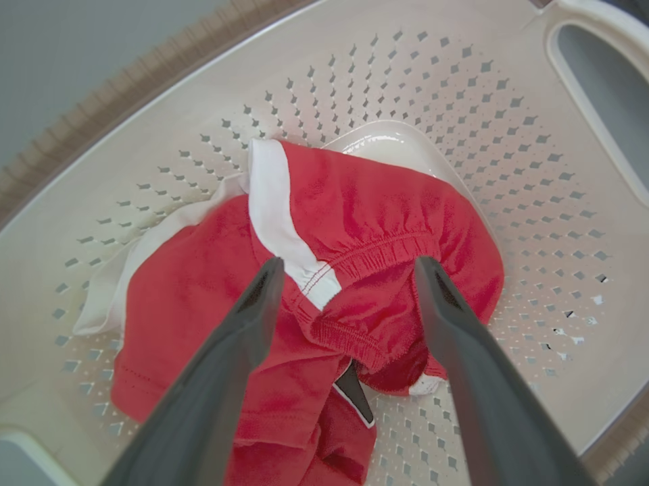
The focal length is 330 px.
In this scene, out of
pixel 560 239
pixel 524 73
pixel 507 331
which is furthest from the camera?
pixel 507 331

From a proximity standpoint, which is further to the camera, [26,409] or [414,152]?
[414,152]

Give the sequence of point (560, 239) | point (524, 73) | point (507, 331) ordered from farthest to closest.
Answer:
point (507, 331), point (560, 239), point (524, 73)

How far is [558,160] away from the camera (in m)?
0.146

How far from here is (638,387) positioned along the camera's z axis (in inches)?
5.62

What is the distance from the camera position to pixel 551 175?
154 millimetres

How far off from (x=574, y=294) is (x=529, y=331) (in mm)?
44

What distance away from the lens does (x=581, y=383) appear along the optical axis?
0.168 m

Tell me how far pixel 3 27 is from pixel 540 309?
44.9 cm

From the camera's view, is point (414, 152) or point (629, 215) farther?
point (414, 152)

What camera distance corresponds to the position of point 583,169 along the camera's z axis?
0.138m

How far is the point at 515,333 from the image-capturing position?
218mm

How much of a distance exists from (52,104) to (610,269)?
0.383 m

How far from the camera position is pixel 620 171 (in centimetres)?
12.5

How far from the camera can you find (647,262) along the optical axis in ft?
0.437

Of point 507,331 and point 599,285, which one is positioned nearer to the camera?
point 599,285

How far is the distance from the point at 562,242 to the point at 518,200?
3.3cm

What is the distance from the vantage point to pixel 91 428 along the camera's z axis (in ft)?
0.567

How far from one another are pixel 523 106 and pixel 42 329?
0.241 meters

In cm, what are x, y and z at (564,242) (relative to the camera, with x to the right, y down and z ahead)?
(13.0, 0.0, 17.0)

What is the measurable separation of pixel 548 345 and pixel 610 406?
0.150ft

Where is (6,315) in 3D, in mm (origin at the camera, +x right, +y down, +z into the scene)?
(-127, 29, 134)

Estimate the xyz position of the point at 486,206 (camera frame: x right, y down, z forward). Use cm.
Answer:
(10.4, -2.3, 20.6)
